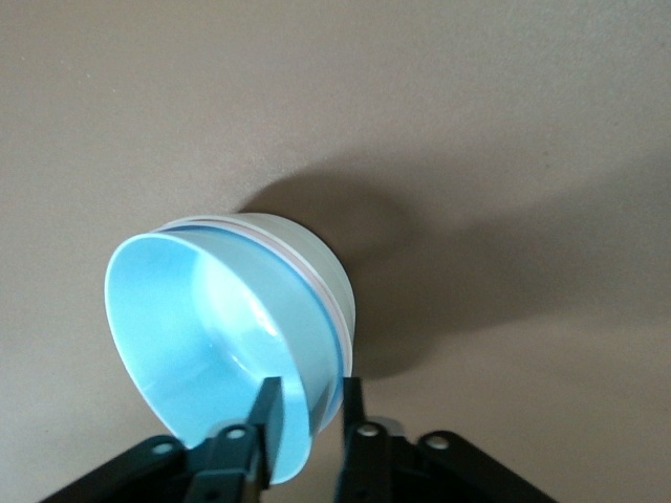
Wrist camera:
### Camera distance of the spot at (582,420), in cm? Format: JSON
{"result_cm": 19.2}

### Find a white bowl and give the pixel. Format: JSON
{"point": [299, 245]}

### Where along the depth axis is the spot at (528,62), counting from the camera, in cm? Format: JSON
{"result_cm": 15.1}

